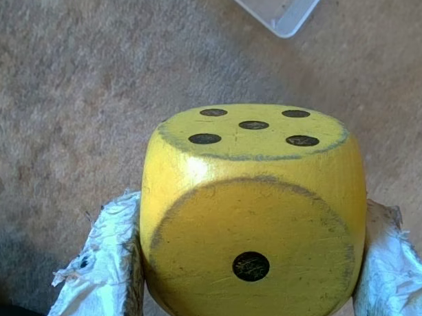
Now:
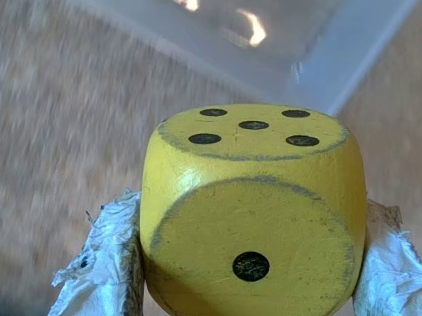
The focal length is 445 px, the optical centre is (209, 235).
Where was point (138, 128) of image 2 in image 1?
[138, 57]
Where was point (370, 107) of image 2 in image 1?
[331, 68]
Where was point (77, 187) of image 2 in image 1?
[75, 106]
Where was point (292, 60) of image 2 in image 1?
[271, 17]
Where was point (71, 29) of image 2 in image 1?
out of view
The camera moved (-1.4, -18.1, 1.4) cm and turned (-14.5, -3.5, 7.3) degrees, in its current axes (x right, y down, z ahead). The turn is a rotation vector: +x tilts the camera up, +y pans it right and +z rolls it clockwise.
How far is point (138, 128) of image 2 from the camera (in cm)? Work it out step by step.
Match in image 1: (138, 57)
Lens distortion: small
With the camera's turn undone = (138, 57) rotated by (14.5, 3.5, -7.3) degrees = (125, -78)
Disparity in y = -78 - 128 = -206 px
Pixels from centre = -78 - 235 = -313 px
Depth = (focal length × move down - pixels from centre × move ahead) / disparity = (445 × (-18.1) - (-313) × 1.4) / (-206) = (-8054.5 - (-438.2)) / (-206) = -7616.3 / (-206) = 37.0 cm
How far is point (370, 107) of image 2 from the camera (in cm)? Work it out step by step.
Match in image 1: (331, 68)
Lens distortion: small
With the camera's turn undone = (331, 68) rotated by (14.5, 3.5, -7.3) degrees = (348, -102)
Disparity in y = -102 - 107 = -209 px
Pixels from centre = -102 - 235 = -337 px
Depth = (focal length × move down - pixels from centre × move ahead) / disparity = (445 × (-18.1) - (-337) × 1.4) / (-209) = (-8054.5 - (-471.8)) / (-209) = -7582.7 / (-209) = 36.3 cm
